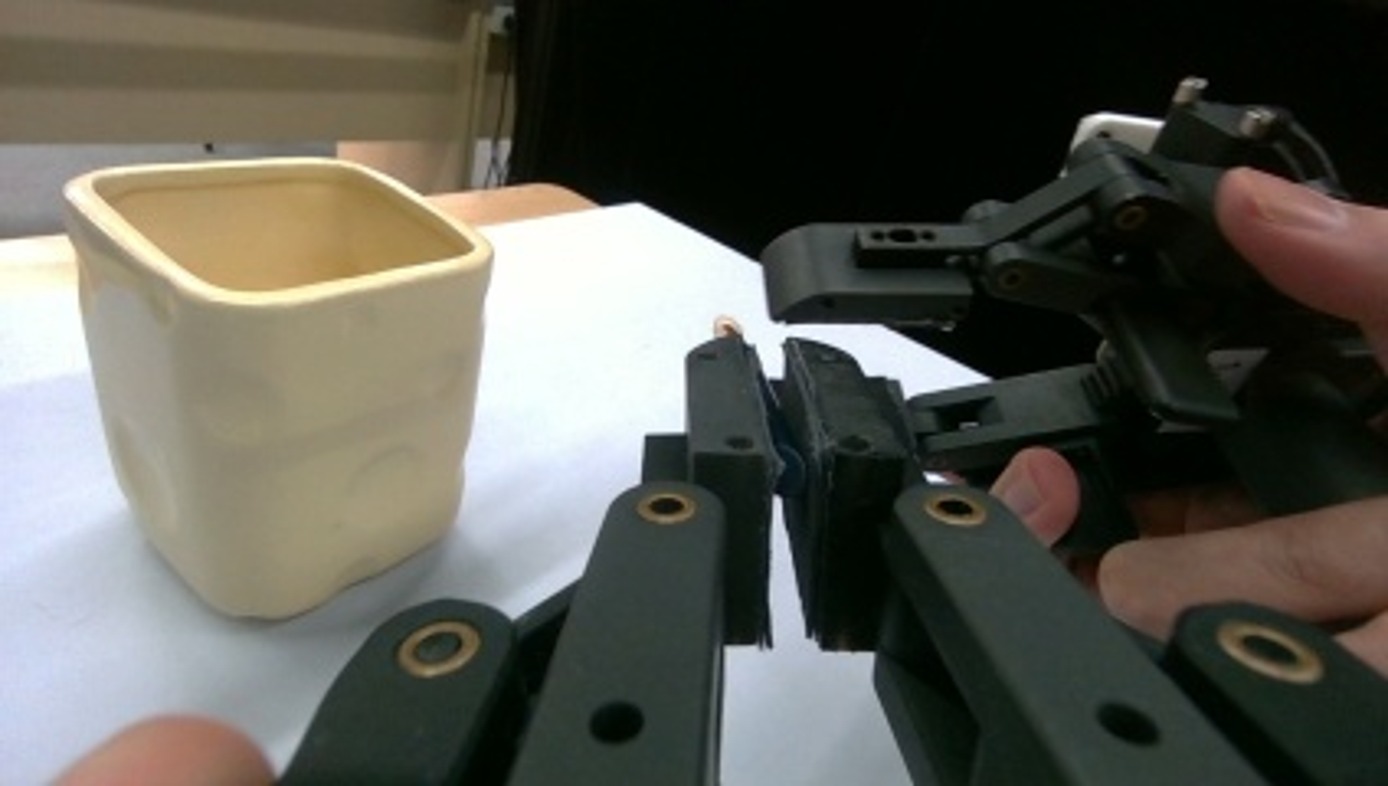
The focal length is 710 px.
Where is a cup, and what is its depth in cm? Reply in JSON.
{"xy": [345, 433], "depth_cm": 18.5}
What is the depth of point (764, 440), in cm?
8.5
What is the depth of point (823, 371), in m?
0.101
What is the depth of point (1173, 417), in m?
0.130
